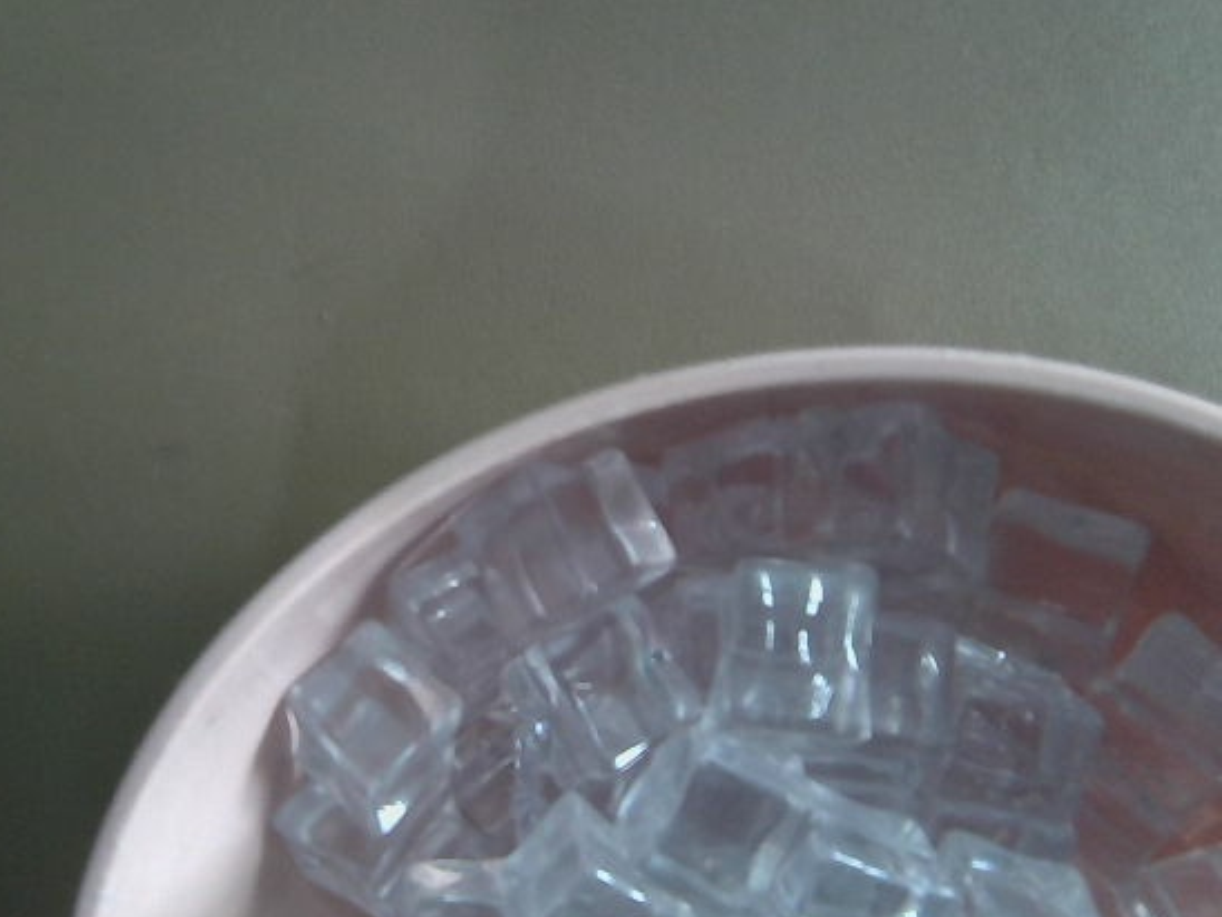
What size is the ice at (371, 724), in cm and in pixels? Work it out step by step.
Actual size ≈ 2.9 cm
Opposite edges: (317, 665), (431, 791)
Size in pixels = √((431 − 317)² + (791 − 665)²) = 170 px
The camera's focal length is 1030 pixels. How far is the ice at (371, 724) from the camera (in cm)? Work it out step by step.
Distance = focal length × actual size ÷ size in pixels = 1030 × 2.9 ÷ 170 = 17.6 cm
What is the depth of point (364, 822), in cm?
16.8
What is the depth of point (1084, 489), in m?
0.15
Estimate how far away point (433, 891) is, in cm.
17.2
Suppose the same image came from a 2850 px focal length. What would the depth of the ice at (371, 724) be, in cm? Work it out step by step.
Distance = focal length × actual size ÷ size in pixels = 2850 × 2.9 ÷ 170 = 48.6 cm
